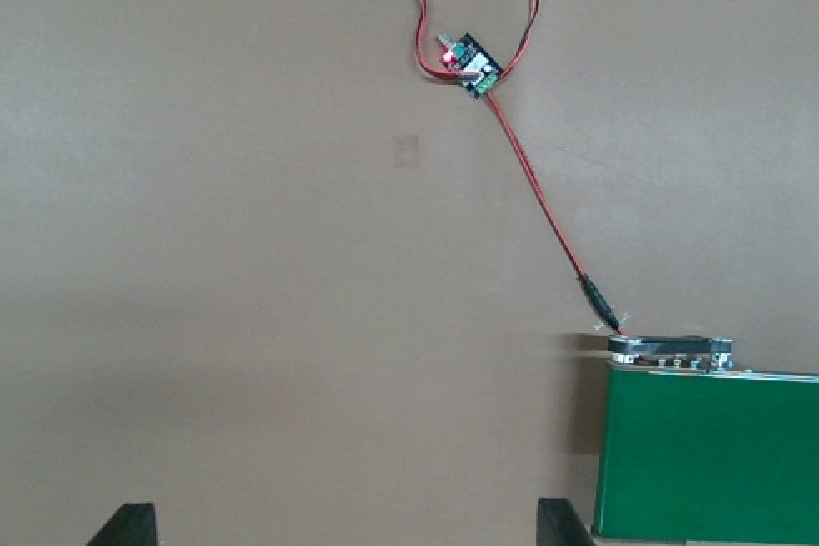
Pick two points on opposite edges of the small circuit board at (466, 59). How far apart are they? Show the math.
Real size ≈ 6.4 cm
Edges: (445, 35), (491, 88)
Size in pixels = √((491 - 445)² + (88 - 35)²) = 70 px
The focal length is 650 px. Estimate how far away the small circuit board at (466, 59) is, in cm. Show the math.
Depth = focal length × real size / size in pixels = 650 × 6.4 / 70 = 59.4 cm
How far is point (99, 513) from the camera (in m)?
0.612
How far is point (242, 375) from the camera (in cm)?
60.5
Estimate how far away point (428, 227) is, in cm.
59.8
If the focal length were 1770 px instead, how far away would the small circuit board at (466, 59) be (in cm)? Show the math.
Depth = focal length × real size / size in pixels = 1770 × 6.4 / 70 = 161.8 cm
